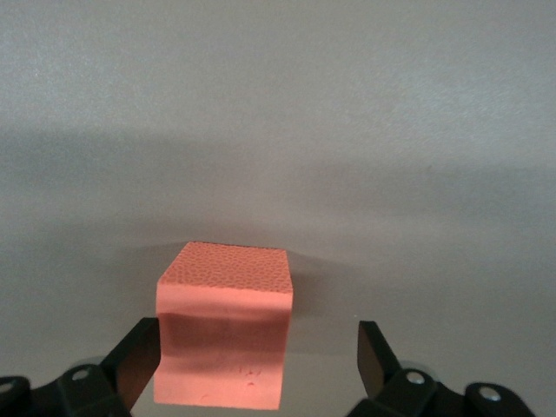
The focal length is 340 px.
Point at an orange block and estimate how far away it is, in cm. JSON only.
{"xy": [224, 295], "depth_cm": 14.8}
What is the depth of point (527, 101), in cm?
18.7
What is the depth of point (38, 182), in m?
0.189
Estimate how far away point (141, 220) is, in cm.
19.6
